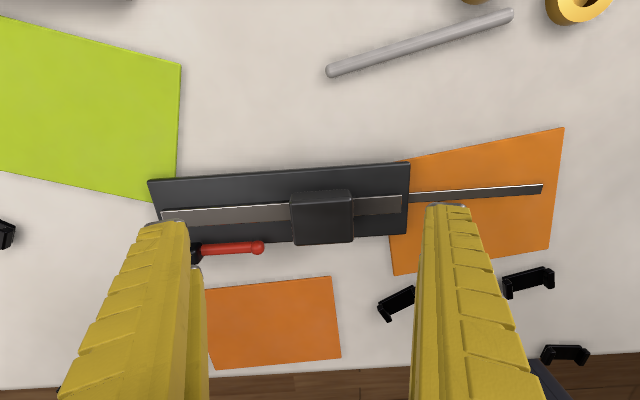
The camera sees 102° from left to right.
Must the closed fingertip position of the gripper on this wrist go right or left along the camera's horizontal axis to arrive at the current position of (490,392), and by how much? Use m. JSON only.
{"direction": "right", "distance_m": 0.041}

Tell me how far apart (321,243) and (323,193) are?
46mm

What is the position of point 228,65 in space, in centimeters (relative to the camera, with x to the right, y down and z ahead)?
(-8.1, -11.9, 22.8)

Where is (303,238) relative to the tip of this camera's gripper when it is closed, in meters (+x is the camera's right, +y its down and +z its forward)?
(-0.008, 0.010, 0.089)

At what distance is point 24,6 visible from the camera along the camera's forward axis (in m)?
0.21

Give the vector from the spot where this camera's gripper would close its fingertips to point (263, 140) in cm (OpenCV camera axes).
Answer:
(-4.9, -8.3, 10.8)

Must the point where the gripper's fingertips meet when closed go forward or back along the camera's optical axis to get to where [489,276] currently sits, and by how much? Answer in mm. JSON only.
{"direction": "back", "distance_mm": 63}

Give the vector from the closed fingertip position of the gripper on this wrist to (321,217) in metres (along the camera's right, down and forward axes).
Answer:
(0.008, -0.009, 0.082)

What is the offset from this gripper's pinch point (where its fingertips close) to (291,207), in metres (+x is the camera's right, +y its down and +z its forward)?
(-0.018, -0.018, 0.078)

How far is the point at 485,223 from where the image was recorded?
0.28 metres

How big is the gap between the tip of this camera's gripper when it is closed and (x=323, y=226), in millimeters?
85

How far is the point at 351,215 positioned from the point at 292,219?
52 mm

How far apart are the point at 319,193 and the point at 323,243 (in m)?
0.05

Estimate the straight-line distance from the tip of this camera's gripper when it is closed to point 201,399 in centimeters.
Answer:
8.0

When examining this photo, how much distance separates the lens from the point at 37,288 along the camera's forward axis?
0.31m

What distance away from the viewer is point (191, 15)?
0.703 ft

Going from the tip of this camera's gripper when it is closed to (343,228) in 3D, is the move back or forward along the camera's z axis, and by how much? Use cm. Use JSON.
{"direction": "forward", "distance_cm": 8.6}

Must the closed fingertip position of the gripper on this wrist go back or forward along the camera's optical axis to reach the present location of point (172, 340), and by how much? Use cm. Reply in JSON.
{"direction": "back", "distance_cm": 7.5}

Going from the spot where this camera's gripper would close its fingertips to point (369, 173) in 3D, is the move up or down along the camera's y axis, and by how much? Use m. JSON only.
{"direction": "up", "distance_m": 0.050}

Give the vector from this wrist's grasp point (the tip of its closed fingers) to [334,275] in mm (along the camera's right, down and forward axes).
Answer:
(24, 67, 168)
